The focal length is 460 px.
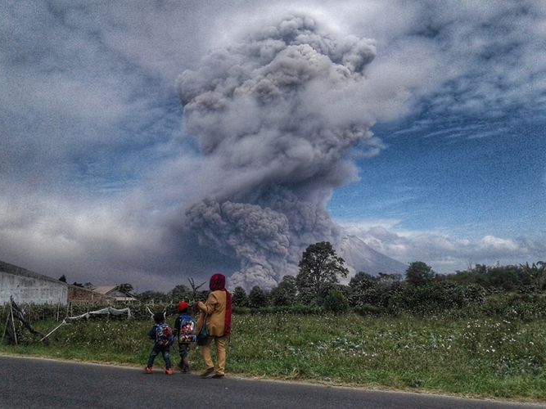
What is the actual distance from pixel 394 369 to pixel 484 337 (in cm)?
523

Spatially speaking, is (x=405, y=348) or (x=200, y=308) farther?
(x=405, y=348)

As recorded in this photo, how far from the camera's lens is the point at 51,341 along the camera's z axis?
50.2 ft

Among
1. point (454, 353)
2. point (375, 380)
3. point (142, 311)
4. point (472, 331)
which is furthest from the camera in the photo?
point (142, 311)

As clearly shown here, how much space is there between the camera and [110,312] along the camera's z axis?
21.5 metres

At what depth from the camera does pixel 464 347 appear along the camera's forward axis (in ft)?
40.0

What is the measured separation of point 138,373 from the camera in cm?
919

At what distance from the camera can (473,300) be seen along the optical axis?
35975mm

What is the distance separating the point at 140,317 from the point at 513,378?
23345 mm

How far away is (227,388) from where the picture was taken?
754 cm

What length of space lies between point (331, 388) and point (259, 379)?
150cm

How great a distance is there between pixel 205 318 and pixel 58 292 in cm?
4261

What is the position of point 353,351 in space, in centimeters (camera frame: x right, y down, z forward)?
(206, 379, 1200)

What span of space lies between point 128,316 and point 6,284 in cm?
2599

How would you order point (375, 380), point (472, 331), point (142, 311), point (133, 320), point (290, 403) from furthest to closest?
point (142, 311) → point (133, 320) → point (472, 331) → point (375, 380) → point (290, 403)

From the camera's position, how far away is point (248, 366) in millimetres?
9631

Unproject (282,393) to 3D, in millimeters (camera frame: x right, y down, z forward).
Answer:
(153, 2967, 7300)

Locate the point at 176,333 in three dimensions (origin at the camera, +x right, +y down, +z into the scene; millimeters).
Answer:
(-2032, 2715, 9725)

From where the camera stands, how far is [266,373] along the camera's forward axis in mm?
9006

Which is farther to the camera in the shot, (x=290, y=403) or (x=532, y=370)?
(x=532, y=370)

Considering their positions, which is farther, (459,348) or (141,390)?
(459,348)

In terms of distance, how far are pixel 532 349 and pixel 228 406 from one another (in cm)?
802

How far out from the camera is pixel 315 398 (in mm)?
6947
